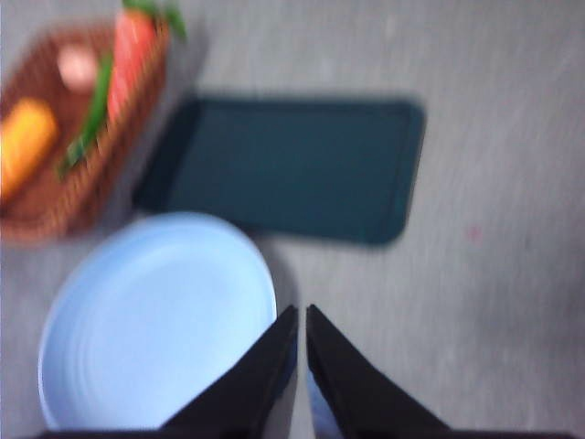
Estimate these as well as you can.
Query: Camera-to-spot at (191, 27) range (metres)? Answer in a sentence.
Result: The estimated depth of the spot at (191, 27) from the camera is 0.534 metres.
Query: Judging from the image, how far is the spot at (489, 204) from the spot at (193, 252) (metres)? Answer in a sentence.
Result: The spot at (489, 204) and the spot at (193, 252) are 0.253 metres apart.
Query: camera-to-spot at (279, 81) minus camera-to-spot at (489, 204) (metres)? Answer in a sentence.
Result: The camera's distance to the spot at (279, 81) is greater than its distance to the spot at (489, 204) by 0.117 metres.
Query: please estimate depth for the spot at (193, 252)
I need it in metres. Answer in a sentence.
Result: The spot at (193, 252) has a depth from the camera of 0.371 metres.
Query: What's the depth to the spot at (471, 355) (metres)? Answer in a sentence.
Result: The depth of the spot at (471, 355) is 0.281 metres.
